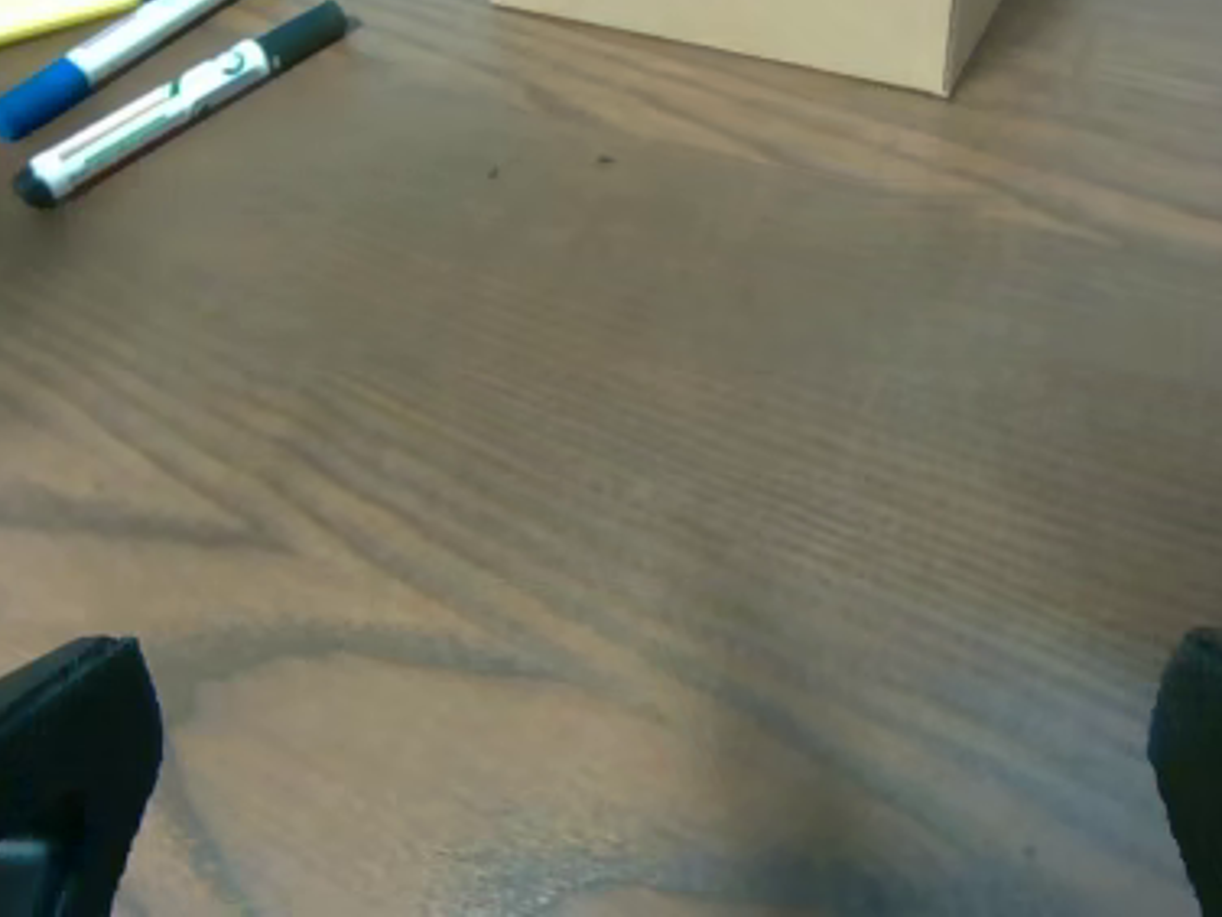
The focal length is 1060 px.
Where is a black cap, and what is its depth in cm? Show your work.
Pixel: (313, 27)
Endpoints: (266, 56), (343, 14)
Span in the image = sqrt((343 - 266)^2 + (56 - 14)^2) = 88 px
Physical span: about 3.5 cm
Depth = focal length * physical span / span in the image = 1060 * 3.5 / 88 = 42.2 cm
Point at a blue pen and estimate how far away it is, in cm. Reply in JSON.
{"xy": [60, 86], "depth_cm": 40.9}
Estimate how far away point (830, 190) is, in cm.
33.4
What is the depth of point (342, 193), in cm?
36.0
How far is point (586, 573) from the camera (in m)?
0.251
